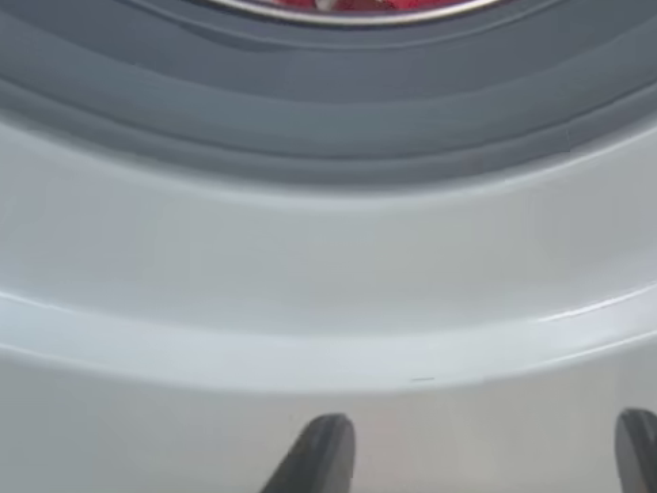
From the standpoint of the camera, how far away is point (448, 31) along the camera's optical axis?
8.61 inches

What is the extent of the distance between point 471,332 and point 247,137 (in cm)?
10.7

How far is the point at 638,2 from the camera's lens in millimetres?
182

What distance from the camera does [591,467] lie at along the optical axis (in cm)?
31.3

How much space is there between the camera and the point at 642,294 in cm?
23.1

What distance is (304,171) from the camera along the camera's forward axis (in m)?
0.224

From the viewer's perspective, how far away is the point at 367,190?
0.227 meters

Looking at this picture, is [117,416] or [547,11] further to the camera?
[117,416]

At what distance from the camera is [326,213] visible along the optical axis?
0.233 m

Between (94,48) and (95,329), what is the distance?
10.1 cm

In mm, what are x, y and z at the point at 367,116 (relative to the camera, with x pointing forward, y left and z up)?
(209, -13, 38)

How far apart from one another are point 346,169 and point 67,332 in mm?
118

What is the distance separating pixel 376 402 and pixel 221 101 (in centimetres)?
13.4

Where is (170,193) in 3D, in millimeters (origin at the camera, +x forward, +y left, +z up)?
(232, 48, 15)

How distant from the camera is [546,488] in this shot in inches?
12.83

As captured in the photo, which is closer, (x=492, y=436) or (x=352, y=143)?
(x=352, y=143)

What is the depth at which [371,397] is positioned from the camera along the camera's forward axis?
27.4cm

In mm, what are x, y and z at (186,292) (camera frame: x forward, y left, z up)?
(254, 49, -18)

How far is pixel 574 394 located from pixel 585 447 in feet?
0.157

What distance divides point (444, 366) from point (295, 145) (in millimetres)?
104

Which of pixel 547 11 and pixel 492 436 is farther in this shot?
pixel 492 436
